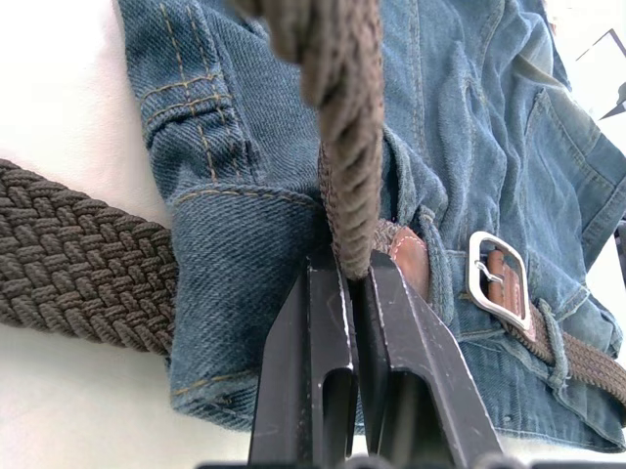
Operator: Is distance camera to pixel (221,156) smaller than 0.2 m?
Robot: Yep.
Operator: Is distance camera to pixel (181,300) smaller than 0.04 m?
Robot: Nope.
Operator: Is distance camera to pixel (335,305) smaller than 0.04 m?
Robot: Nope.
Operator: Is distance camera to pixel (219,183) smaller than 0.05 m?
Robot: Nope.
